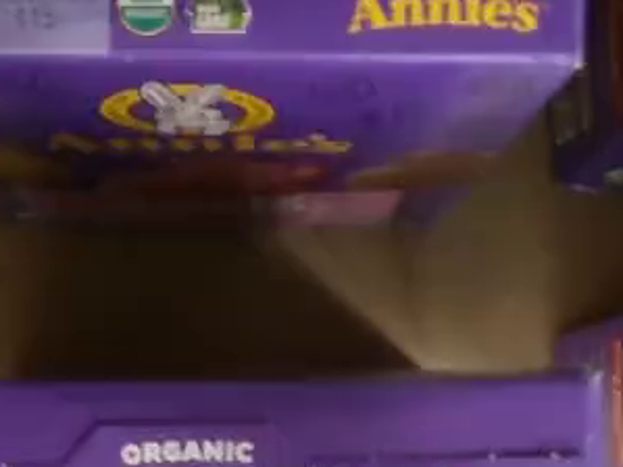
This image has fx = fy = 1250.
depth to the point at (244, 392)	20.8 centimetres
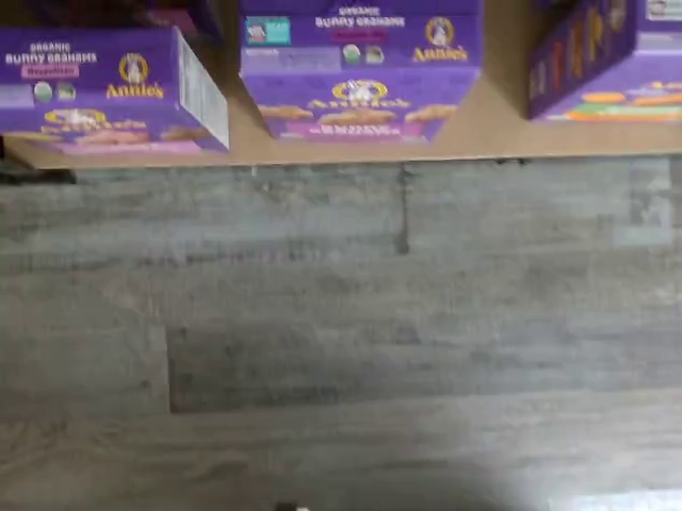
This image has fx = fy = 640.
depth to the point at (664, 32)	36.7 centimetres
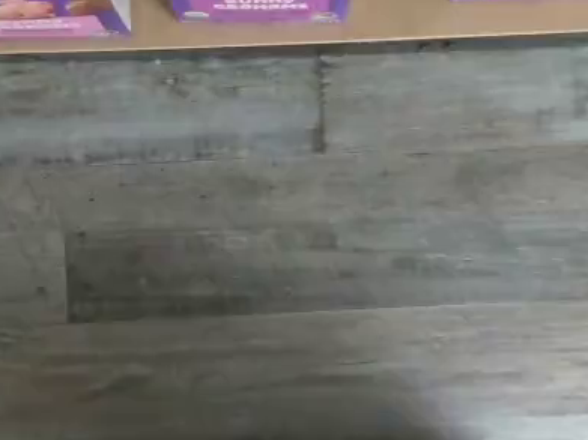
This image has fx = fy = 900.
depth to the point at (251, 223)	81.5 centimetres
